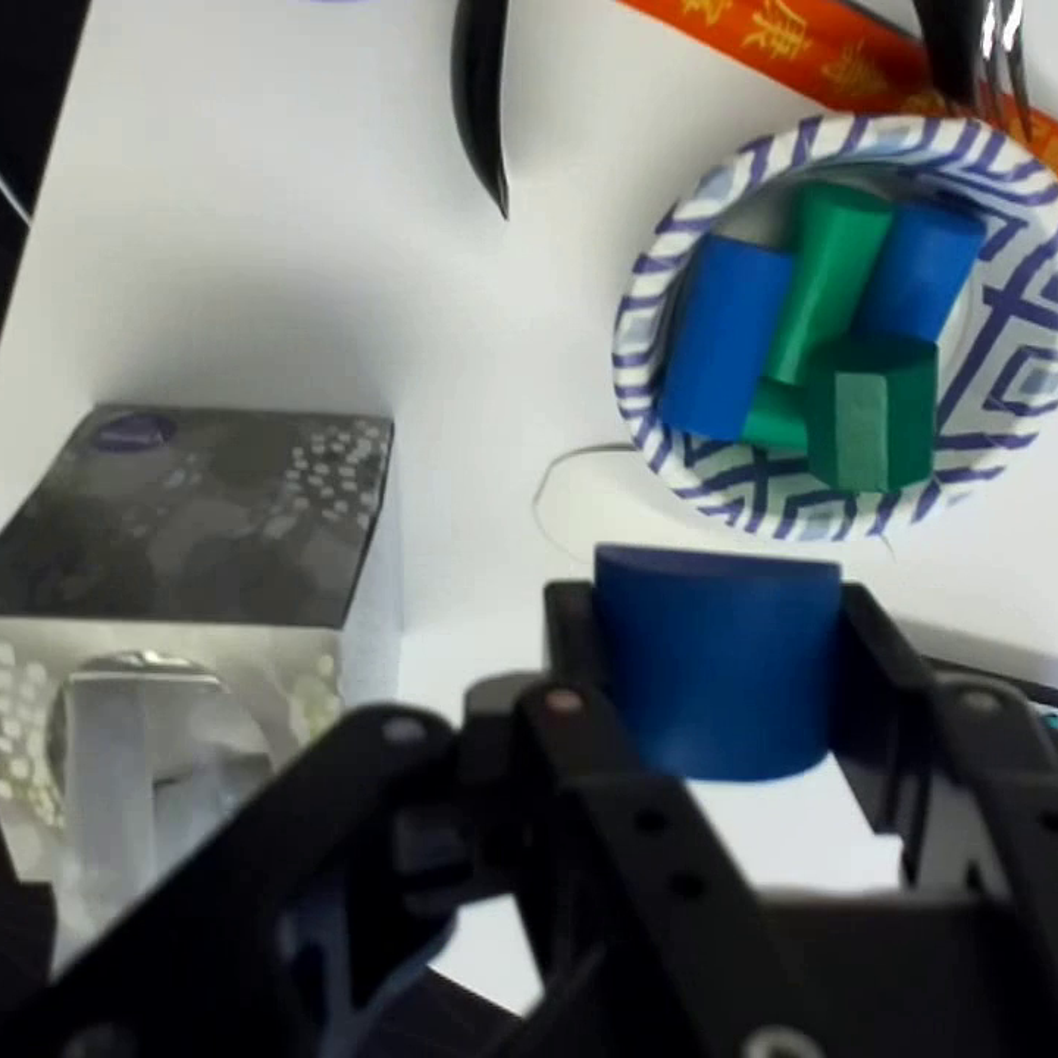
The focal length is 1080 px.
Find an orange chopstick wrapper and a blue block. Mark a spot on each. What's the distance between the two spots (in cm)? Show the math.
Orange chopstick wrapper: at (841, 56), depth ~ 32.6 cm
Blue block: at (716, 350), depth ~ 34.1 cm
Gap in the image plane ~ 9.3 cm
Depth gap = 34.1 - 32.6 = 1.5 cm
Straight-line distance = sqrt(gap in the image plane**2 + depth gap**2) = sqrt(9.3**2 + 1.5**2) = 9.4 cm
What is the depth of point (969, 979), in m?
0.087
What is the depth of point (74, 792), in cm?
27.5
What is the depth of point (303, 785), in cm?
10.9
